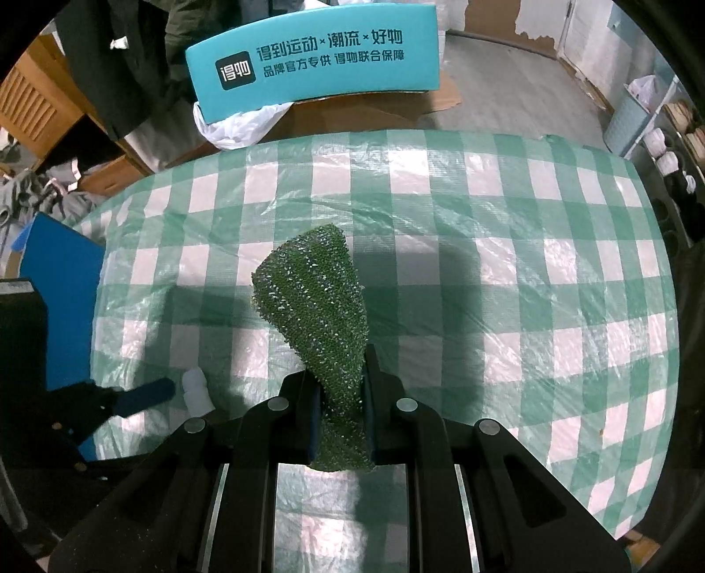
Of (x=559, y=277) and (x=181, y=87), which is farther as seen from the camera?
(x=181, y=87)

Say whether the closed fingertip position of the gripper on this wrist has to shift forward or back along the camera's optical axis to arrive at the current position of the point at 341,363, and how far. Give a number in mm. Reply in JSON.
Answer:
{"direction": "back", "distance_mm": 37}

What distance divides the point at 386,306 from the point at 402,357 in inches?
1.41

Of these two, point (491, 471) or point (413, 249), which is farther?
point (413, 249)

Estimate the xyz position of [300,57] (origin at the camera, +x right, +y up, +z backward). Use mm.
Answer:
(-52, 293, -255)

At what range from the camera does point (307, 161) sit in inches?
7.92

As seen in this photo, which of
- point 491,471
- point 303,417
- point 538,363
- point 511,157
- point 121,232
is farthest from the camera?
point 121,232

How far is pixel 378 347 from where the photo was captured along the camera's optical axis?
174 millimetres

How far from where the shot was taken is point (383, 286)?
0.18 metres

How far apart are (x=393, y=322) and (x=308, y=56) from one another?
1.103ft

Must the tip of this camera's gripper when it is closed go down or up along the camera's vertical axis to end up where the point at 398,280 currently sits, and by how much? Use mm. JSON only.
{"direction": "up", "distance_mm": 39}

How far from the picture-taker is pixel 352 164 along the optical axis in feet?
0.64

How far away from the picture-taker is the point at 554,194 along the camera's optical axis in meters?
0.16

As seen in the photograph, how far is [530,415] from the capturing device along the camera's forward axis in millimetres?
140

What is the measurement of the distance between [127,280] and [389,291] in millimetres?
241

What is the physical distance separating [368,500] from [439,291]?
0.15 metres

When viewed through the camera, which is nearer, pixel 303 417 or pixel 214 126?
pixel 303 417

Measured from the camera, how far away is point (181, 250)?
20.8 centimetres

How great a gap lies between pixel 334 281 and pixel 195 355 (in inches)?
6.07

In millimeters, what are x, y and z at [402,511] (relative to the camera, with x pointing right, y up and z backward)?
(42, -155, -134)

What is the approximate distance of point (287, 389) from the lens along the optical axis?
89 millimetres

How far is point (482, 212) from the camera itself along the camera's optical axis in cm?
17.7

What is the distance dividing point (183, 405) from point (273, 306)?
0.527ft

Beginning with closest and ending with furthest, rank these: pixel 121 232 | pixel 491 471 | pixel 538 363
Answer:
pixel 491 471
pixel 538 363
pixel 121 232

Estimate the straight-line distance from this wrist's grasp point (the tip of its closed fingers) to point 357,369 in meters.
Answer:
0.03

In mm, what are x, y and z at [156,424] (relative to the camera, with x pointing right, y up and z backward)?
(-158, -119, -169)

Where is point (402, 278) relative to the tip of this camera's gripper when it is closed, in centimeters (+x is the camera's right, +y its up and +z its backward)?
(4.1, 4.1, -5.3)
